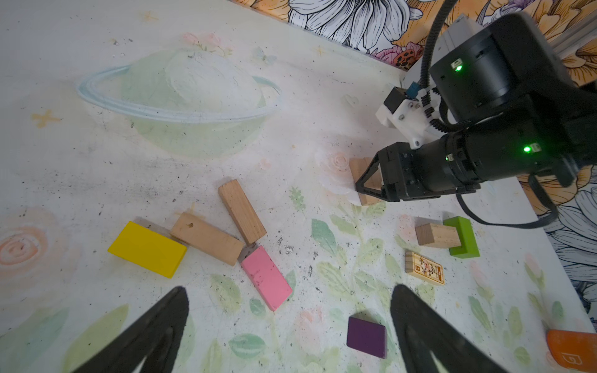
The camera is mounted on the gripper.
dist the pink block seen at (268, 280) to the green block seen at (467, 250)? The distance is about 0.333 meters.
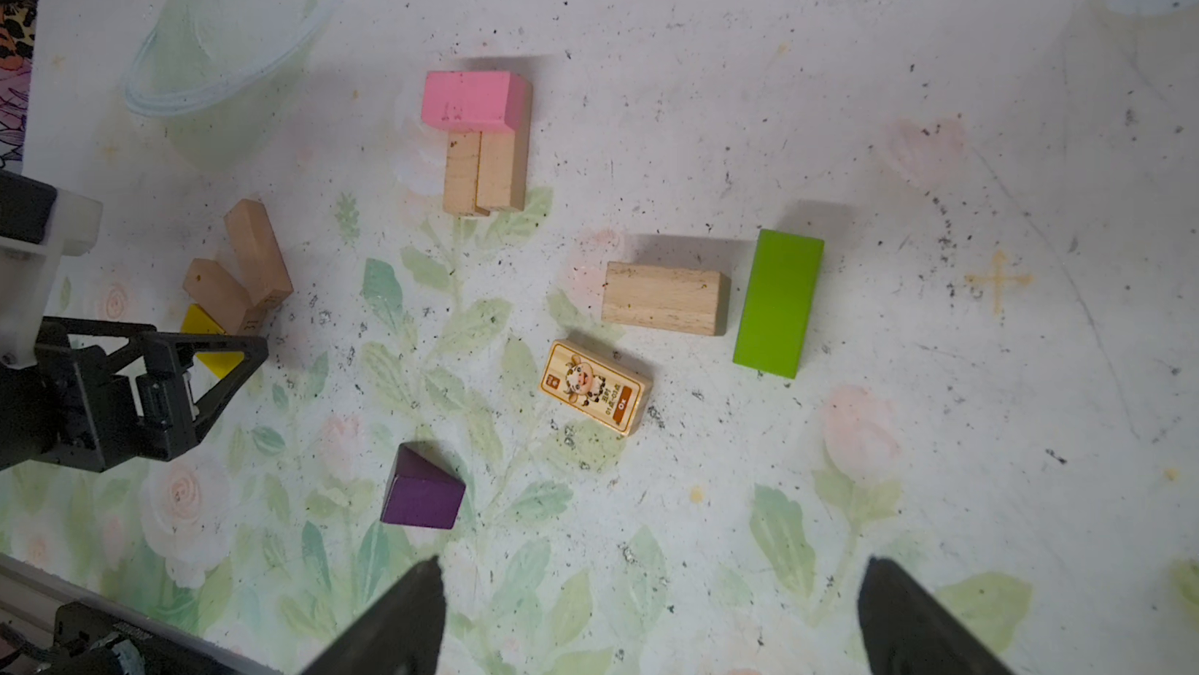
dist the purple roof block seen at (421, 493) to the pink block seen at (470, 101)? The distance is about 0.219 meters.
